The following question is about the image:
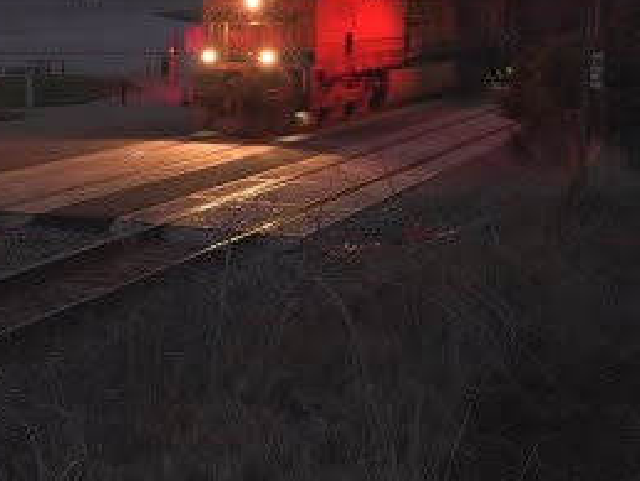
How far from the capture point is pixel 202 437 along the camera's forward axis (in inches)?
239

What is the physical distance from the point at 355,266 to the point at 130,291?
2.15 metres

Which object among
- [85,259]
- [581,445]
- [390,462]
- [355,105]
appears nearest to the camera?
[390,462]

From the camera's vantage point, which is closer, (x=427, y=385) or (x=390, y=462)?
(x=390, y=462)

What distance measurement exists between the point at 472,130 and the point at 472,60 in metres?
11.2

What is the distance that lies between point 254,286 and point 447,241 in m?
1.81

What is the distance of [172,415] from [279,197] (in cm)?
1094

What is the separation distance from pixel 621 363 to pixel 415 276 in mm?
1730

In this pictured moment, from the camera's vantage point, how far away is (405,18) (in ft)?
104

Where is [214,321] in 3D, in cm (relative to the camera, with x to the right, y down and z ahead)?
(-69, 52, 825)

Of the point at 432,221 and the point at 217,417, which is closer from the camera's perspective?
the point at 217,417

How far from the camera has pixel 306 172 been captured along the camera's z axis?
66.0ft

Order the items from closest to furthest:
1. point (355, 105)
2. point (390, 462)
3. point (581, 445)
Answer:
1. point (390, 462)
2. point (581, 445)
3. point (355, 105)

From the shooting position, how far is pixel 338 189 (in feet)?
58.9

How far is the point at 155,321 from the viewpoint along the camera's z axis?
928cm

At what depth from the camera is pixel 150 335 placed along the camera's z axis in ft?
27.3

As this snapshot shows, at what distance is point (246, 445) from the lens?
5796mm

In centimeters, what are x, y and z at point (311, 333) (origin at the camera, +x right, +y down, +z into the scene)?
(-6, 57, 789)

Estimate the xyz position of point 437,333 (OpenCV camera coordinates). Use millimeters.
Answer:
(692, 545, 7654)

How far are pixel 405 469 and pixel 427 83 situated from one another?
28.2 meters

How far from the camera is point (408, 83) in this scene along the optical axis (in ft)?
104

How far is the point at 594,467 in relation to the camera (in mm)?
6305

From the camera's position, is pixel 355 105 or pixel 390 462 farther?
pixel 355 105
